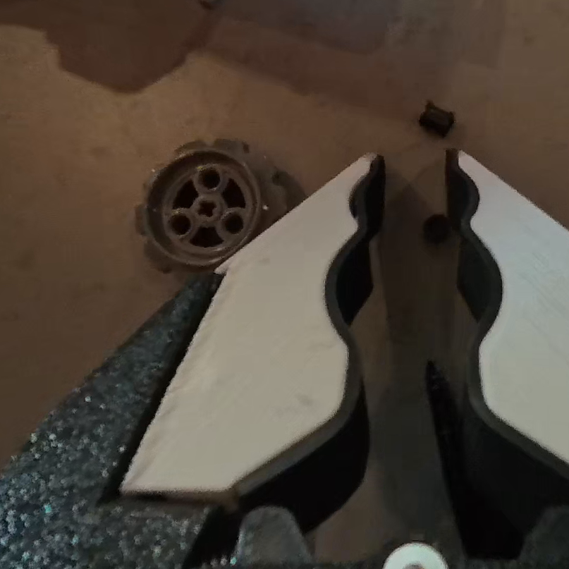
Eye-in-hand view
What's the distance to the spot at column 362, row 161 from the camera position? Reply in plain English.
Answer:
Depth: 12.4 cm.
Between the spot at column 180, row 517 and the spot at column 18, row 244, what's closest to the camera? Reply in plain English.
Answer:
The spot at column 180, row 517 is closer.
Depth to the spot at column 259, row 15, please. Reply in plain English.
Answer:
The depth is 16.8 cm.
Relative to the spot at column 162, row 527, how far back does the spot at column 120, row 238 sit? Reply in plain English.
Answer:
My estimate is 10.5 cm.
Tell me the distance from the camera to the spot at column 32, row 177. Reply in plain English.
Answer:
It's about 18.3 cm away.
